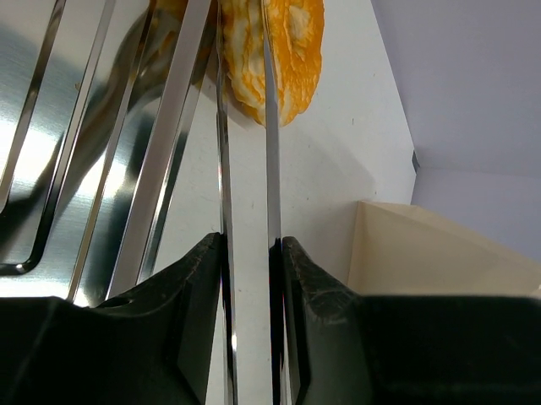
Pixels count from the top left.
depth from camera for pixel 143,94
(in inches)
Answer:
The camera is 7.8 inches from pixel 143,94.
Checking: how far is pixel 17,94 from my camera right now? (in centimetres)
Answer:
The camera is 14.7 centimetres from pixel 17,94.
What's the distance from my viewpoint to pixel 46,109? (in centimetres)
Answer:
It's about 15.8 centimetres away.
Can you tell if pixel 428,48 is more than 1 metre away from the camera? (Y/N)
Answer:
N.
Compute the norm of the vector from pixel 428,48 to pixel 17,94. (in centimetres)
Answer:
Somewhere around 59.9 centimetres.
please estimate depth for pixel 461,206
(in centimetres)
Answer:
Approximately 95.9 centimetres.
